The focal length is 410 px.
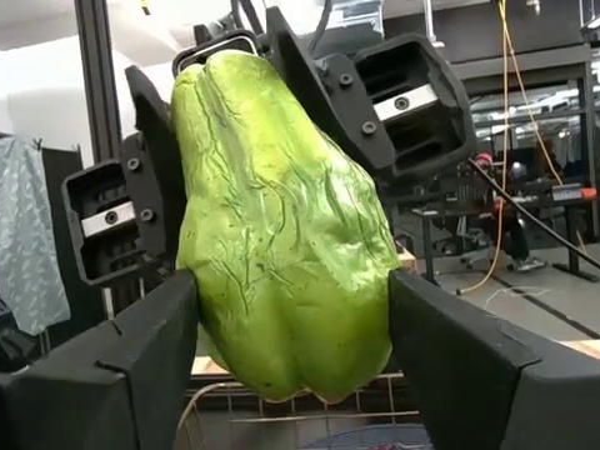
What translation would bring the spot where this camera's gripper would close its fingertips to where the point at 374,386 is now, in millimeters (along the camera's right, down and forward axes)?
(98, 199, 445)

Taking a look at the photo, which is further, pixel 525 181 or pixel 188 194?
pixel 525 181

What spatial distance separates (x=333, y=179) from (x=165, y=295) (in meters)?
0.052

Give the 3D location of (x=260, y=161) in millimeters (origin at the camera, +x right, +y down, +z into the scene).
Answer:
(-11, -17, 108)

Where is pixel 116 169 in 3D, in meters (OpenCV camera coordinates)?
(-0.086, -0.026, 0.182)

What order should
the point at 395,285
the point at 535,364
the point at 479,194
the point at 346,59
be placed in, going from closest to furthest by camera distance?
the point at 535,364 → the point at 395,285 → the point at 346,59 → the point at 479,194

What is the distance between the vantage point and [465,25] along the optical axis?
398.9 cm

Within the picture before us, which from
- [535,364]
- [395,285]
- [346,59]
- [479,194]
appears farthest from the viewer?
[479,194]

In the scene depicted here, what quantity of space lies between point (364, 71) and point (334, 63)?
0.016 m

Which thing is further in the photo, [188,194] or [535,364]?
[188,194]

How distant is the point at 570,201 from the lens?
3874 millimetres

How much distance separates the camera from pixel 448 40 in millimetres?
4002

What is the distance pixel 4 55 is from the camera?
3730 millimetres

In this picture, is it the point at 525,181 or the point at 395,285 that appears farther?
the point at 525,181

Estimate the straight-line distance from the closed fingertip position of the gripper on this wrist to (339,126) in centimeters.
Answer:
6.3

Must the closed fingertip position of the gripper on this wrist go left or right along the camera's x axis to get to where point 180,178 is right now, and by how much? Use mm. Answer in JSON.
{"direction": "left", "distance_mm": 39}

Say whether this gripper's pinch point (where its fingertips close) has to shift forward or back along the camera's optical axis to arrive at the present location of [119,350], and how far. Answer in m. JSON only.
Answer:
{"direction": "back", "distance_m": 0.048}

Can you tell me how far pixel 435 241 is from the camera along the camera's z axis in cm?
415.3

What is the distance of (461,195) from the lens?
3974 mm

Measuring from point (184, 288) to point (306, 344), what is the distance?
0.111ft

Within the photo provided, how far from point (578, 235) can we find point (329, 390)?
494.6 centimetres

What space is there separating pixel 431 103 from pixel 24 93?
15.490 ft

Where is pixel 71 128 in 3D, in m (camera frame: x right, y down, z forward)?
(-2.246, -0.955, 3.778)

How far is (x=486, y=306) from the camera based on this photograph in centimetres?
330.4

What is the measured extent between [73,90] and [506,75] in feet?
13.927

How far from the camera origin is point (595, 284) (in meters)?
3.660

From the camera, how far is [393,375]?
54.8cm
